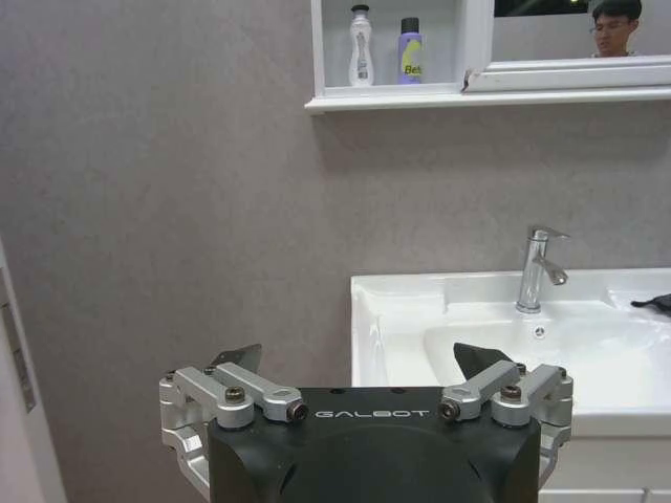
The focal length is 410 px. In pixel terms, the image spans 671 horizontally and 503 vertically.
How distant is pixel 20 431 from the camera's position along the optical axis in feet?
1.464

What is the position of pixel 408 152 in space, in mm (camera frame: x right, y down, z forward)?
(153, -225, 894)

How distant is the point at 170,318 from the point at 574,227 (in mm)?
972

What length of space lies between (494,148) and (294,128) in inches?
17.12

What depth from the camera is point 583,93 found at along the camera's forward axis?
749mm

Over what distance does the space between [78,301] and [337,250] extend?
2.139ft

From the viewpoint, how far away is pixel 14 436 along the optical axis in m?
0.445

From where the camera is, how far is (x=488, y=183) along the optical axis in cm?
90.8

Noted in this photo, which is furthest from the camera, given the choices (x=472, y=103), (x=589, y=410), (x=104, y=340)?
(x=104, y=340)

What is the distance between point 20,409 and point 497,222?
2.925ft

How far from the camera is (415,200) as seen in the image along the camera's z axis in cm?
92.1

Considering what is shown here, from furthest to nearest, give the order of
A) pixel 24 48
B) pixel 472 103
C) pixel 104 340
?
pixel 104 340, pixel 24 48, pixel 472 103

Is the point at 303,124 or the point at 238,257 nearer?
the point at 303,124

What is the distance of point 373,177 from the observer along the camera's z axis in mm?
910

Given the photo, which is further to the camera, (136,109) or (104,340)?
(104,340)

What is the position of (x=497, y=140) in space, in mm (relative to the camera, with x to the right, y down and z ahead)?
(344, -248, 884)

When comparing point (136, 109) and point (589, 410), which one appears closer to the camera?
point (589, 410)

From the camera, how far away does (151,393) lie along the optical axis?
1064mm

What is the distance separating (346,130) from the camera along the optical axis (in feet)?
2.907

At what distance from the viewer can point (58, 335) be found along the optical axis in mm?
1034

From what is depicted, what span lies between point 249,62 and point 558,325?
85.2cm

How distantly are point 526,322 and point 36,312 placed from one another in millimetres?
1163

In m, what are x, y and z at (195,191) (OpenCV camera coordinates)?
(-0.321, -0.147, 0.929)
